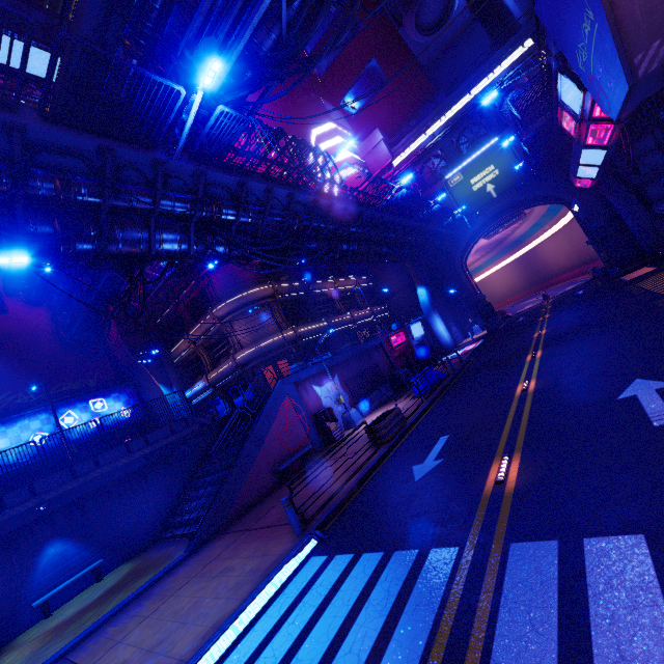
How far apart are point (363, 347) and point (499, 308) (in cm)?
5734

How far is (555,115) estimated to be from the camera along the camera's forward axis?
22.6 metres

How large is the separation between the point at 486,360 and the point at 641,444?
53.8ft

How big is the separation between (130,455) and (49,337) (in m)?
12.7

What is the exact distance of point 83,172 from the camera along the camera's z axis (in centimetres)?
987

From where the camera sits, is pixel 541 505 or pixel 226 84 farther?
pixel 226 84

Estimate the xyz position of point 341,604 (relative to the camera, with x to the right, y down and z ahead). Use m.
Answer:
(0.18, 4.88, 5.95)

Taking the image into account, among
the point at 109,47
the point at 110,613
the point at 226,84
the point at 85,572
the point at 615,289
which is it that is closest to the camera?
the point at 110,613

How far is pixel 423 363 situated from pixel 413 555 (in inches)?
1121

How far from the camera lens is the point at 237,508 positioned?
14.2m

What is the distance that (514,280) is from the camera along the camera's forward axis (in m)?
67.0

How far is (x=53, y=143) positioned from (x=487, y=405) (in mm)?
15904

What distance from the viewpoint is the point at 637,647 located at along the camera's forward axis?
3248 mm

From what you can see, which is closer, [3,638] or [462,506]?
[462,506]

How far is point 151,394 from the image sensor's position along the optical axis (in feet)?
83.7

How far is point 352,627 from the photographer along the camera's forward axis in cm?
531

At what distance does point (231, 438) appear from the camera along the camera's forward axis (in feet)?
64.9

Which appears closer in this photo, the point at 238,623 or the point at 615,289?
the point at 238,623

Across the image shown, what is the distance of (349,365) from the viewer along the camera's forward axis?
2491 centimetres

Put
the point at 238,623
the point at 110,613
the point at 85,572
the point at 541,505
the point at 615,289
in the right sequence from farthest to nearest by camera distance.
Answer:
the point at 615,289
the point at 85,572
the point at 110,613
the point at 238,623
the point at 541,505

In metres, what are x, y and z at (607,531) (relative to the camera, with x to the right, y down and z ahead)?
(3.89, 2.82, 4.69)

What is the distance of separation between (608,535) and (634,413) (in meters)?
3.95

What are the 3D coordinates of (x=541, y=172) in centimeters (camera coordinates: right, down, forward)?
(2210, -1683, 3509)
